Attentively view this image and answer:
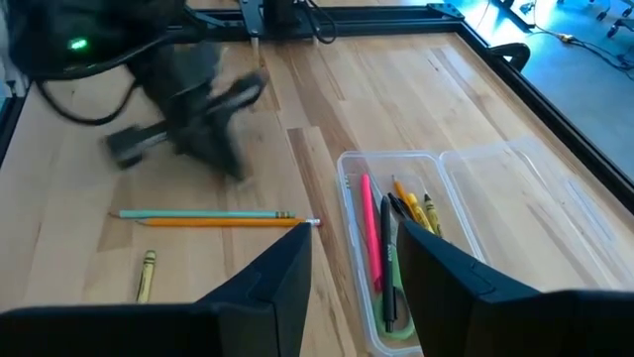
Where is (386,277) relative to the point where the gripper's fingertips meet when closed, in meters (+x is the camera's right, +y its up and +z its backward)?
(0.054, -0.076, -0.207)

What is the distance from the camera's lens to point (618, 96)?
7.269 feet

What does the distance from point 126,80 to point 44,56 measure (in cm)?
23.6

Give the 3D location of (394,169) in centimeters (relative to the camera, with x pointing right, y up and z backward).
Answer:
(9.5, 1.4, -41.5)

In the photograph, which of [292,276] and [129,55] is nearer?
[292,276]

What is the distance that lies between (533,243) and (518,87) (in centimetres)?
30.6

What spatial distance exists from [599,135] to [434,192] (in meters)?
2.196

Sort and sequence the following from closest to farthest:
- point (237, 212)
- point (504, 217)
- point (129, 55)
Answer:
1. point (129, 55)
2. point (237, 212)
3. point (504, 217)

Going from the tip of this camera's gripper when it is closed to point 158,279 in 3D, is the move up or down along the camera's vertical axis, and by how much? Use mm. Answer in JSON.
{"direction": "down", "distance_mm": 73}

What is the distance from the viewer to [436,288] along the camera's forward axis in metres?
0.075

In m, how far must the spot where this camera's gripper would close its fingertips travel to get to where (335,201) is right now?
0.265

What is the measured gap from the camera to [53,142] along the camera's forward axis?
1.230 feet

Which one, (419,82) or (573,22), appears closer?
(419,82)

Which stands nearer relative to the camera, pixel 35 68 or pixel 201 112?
pixel 35 68

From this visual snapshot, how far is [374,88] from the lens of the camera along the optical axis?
0.513 meters

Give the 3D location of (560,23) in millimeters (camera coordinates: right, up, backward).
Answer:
(2082, 1363, -2784)

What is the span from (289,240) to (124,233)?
0.979 ft

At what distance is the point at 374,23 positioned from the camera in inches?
24.02

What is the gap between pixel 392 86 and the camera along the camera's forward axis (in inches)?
20.58

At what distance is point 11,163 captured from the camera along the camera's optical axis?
351 mm

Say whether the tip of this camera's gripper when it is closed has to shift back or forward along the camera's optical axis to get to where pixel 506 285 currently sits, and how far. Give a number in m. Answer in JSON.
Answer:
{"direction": "back", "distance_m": 0.047}

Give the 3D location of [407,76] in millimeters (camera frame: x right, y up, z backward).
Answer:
(147, 174, -544)

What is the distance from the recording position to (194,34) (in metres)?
0.518

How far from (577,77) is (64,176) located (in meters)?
2.968

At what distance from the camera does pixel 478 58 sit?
611 mm

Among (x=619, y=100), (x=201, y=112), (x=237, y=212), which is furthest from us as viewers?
(x=619, y=100)

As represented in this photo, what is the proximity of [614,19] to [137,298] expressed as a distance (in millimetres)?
4069
